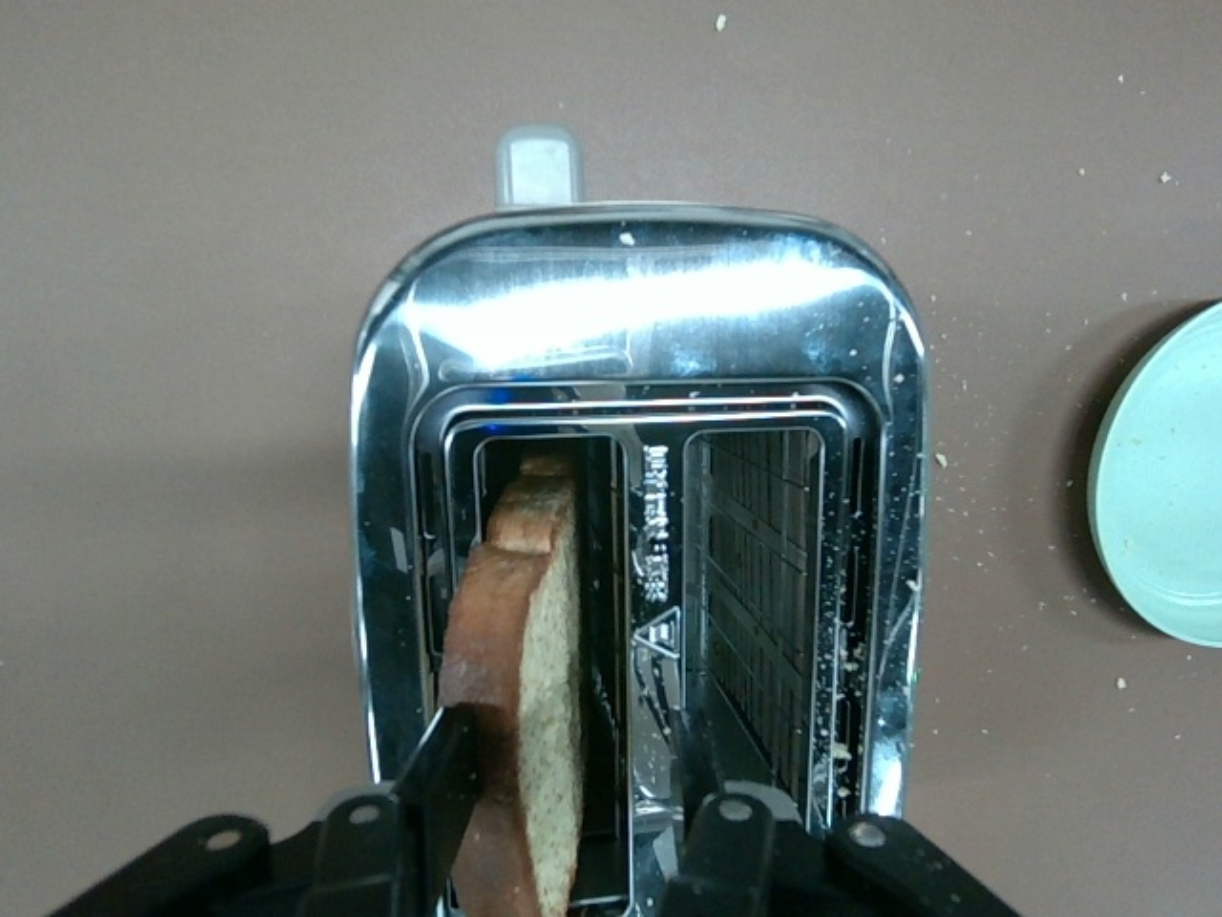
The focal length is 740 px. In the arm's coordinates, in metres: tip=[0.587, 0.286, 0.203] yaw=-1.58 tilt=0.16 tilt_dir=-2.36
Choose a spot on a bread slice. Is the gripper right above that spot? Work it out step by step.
Bread slice: at (520, 681)
Spot straight below the gripper: (567, 718)
Error right in the picture ≈ -0.009 m
Error up in the picture ≈ 0.022 m
Picture right, in the arm's axes = (cos(yaw), sin(yaw)) = (cos(-1.58), sin(-1.58)) = (-0.009, -1.000)
Picture up, in the arm's axes = (-sin(yaw), cos(yaw)) = (1.000, -0.009)
Move = error right * picture right + error up * picture up = -0.009 * (-0.009, -1.000) + 0.022 * (1.000, -0.009) = (0.022, 0.009) m
Goal = tip + move = (0.587, 0.286) + (0.022, 0.009) = (0.609, 0.295) m
Distance to move = sqrt(0.022^2 + 0.009^2) = 0.024 m
Lined up (within 0.02 m)? 0.024 >= 0.02, so no
